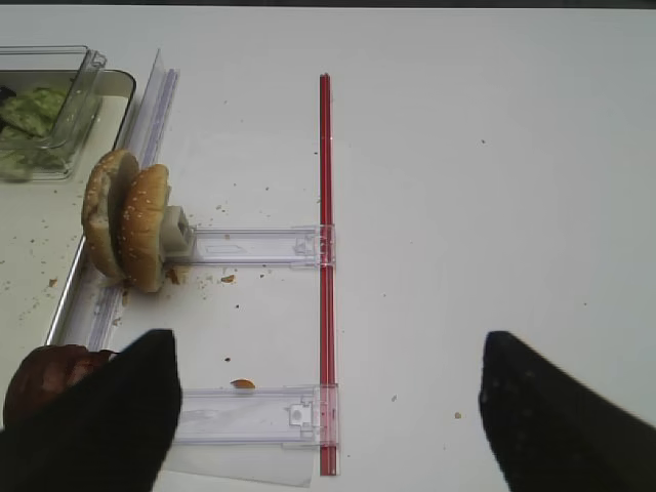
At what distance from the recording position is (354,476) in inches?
12.15

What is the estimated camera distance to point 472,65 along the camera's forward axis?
1.844 ft

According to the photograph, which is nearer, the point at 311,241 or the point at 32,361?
the point at 32,361

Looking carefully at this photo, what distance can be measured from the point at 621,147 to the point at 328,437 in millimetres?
390

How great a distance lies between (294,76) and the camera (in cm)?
54.5

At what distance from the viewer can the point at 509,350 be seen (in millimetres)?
104

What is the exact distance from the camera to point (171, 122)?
0.498 m

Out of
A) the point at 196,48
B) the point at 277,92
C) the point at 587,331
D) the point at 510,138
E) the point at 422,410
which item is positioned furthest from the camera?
the point at 196,48

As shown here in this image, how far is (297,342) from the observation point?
360 millimetres

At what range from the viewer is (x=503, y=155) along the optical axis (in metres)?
0.478

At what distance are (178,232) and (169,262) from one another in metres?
0.039

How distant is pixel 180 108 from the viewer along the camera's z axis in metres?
0.511

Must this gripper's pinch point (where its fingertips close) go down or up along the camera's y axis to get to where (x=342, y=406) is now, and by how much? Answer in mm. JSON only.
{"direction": "down", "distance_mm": 84}

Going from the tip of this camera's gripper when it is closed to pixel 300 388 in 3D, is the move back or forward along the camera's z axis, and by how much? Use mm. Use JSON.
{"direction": "forward", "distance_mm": 220}

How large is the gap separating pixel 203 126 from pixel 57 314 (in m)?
0.224

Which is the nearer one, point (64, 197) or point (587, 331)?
point (587, 331)

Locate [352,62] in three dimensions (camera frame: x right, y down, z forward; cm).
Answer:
(2.4, -18.9, 56.2)

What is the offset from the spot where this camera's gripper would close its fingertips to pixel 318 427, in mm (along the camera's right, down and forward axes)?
(-8, 94, 205)

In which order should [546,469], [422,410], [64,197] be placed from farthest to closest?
[64,197] → [422,410] → [546,469]

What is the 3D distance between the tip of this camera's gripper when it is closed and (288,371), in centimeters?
23.8

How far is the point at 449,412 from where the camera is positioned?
13.09 inches

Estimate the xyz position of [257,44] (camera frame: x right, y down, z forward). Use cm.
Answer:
(-8.4, -21.4, 57.9)

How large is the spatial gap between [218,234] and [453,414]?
8.89 inches

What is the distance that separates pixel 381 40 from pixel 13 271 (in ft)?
1.454

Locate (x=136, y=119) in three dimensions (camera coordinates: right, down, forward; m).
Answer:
(-0.192, -0.110, 0.499)

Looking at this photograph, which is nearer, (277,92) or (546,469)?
(546,469)

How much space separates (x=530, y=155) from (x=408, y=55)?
7.35 inches
